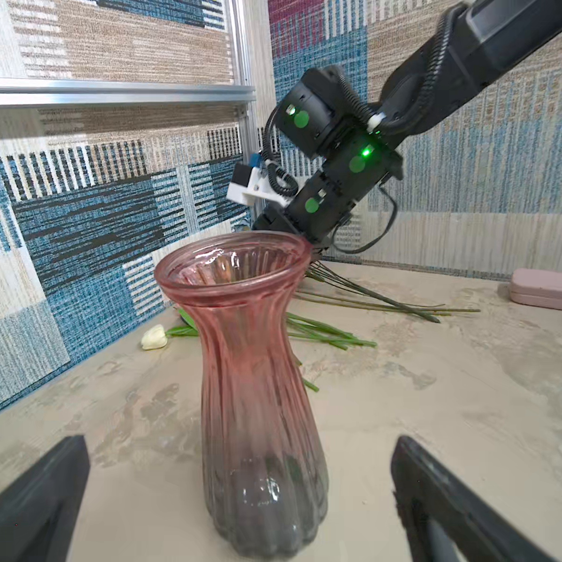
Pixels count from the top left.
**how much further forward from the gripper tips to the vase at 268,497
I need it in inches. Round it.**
About 3 in, forward only.

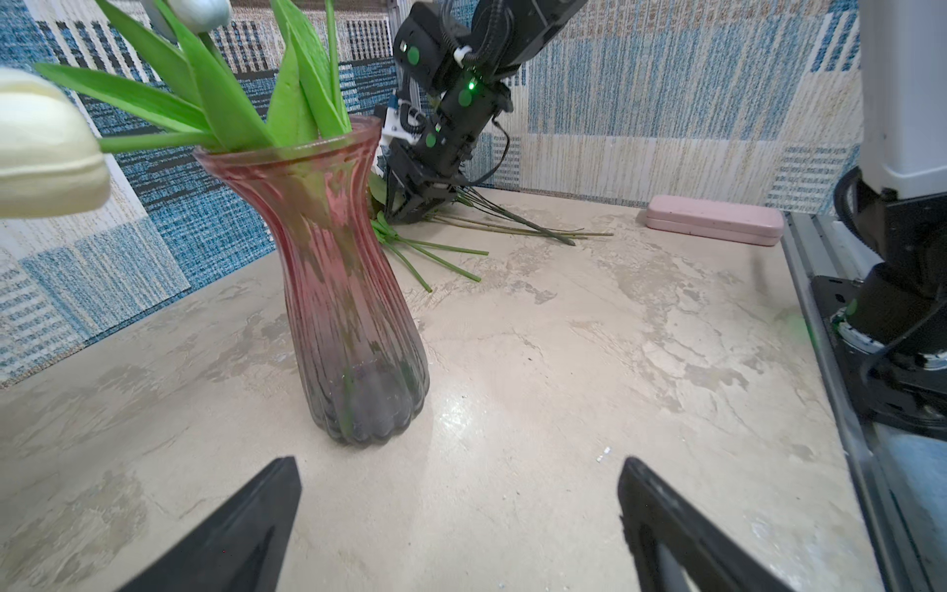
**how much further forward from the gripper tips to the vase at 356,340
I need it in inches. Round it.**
About 5 in, forward only.

